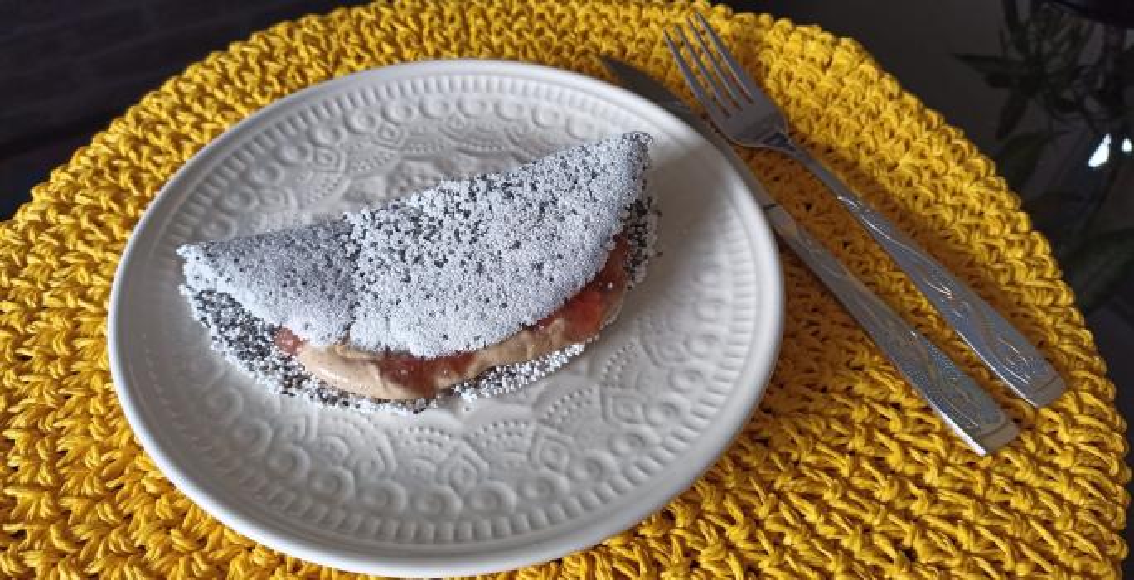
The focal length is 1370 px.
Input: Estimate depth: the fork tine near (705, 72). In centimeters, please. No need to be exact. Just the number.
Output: 48
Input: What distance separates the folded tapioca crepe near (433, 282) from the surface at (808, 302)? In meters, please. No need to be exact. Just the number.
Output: 0.12
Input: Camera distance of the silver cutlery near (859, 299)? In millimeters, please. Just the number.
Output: 419
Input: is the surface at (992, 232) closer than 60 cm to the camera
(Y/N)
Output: Y
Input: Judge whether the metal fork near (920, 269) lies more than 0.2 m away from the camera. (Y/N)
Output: Y
